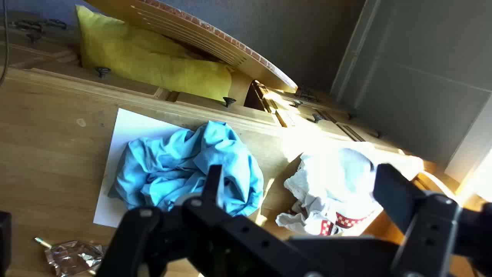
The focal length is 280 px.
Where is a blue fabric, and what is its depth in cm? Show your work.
Position in the image: (184, 165)
Edge pixels: (119, 161), (261, 171)
Span in pixels = √((261 − 119)² + (171 − 161)²) = 142 px
Actual span ≈ 25.4 cm
Depth = focal length × actual span ÷ span in pixels = 280 × 25.4 ÷ 142 = 50.1 cm
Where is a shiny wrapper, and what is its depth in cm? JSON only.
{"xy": [72, 256], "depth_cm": 64.2}
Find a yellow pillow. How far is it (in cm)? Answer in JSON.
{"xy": [149, 57], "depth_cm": 76.8}
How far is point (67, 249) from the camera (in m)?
0.64
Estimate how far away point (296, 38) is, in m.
1.29
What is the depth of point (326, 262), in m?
0.08
